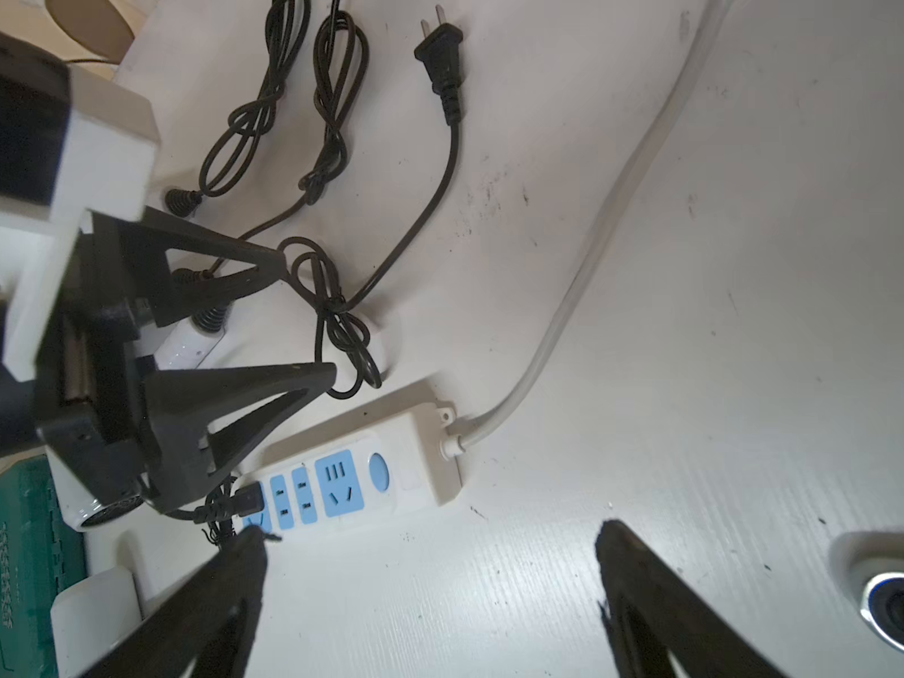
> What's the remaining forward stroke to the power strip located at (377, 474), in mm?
100 millimetres.
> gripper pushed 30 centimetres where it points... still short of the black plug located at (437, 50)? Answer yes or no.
No.
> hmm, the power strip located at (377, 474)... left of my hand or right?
Left.
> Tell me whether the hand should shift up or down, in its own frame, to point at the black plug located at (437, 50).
Up.
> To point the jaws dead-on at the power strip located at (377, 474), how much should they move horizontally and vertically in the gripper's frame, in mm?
27 millimetres to the left, then 78 millimetres down.
